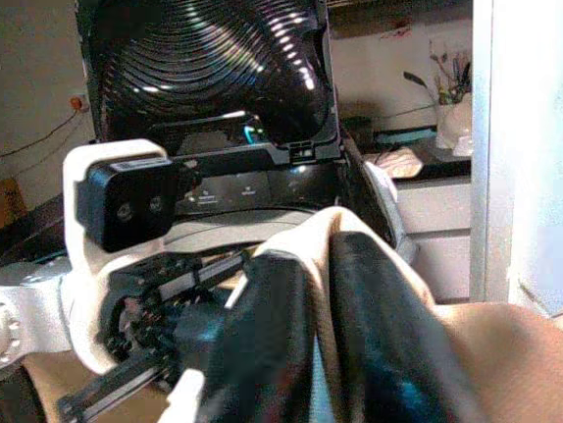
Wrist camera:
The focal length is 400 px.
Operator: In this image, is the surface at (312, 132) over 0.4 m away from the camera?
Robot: yes
